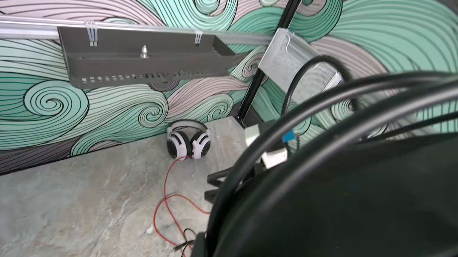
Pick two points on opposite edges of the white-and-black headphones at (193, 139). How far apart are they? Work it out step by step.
Real size: about 15.4 cm
Edges: (167, 139), (210, 139)
Size in the image = 210 - 167 = 43 px
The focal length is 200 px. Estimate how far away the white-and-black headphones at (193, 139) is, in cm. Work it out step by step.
Depth = focal length * real size / size in the image = 200 * 15.4 / 43 = 71.6 cm
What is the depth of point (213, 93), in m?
0.87
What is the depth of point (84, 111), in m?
0.61
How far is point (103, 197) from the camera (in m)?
0.59
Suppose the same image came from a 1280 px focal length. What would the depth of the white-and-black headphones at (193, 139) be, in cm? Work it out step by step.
Depth = focal length * real size / size in the image = 1280 * 15.4 / 43 = 458.4 cm
